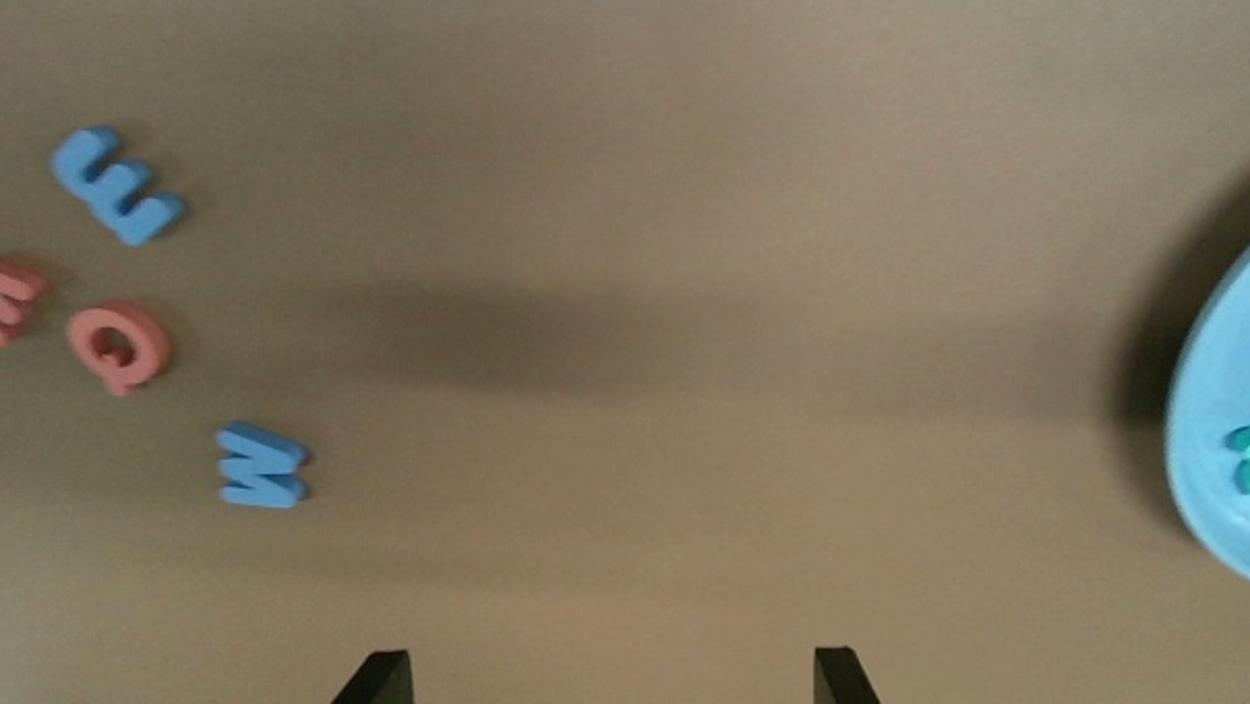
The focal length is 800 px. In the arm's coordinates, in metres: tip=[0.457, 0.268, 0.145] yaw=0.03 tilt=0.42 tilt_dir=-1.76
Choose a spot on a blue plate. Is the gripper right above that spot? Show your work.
Blue plate: at (1244, 446)
Spot straight below the gripper: (671, 338)
Offset right in the picture ≈ 0.209 m
Offset up in the picture ≈ -0.031 m
Picture right, in the arm's axes = (cos(yaw), sin(yaw)) = (cos(0.03), sin(0.03)) = (1.000, 0.030)
Picture up, in the arm's axes = (-sin(yaw), cos(yaw)) = (-0.030, 1.000)
Move = offset right × picture right + offset up × picture up = 0.209 × (1.000, 0.030) + (-0.031) × (-0.030, 1.000) = (0.210, -0.025) m
New position = tip + move = (0.457, 0.268) + (0.210, -0.025) = (0.667, 0.243) m
Length of the move = √(0.210² + (-0.025)²) = 0.211 m
Lined up (within 0.02 m)? 0.211 ≥ 0.02, so no
